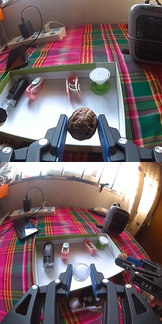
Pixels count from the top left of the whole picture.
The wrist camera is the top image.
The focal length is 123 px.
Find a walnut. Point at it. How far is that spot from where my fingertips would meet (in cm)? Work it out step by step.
Where the fingertips would meet: pixel (82, 121), depth ≈ 12.9 cm
Walnut: pixel (82, 126), depth ≈ 10.3 cm
Forward = object depth − fingertip depth = 10.3 − 12.9 = -2.6 cm
Right of the fingertips ≈ 0.0 cm
Down from the fingertips ≈ -0.2 cm
Total distance = √(forward² + right² + down²) = √((-2.6)² + 0.0² + (-0.2)²) = 2.6 cm
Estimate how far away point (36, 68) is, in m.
0.24
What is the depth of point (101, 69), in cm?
20.6
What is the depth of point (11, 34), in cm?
55.1
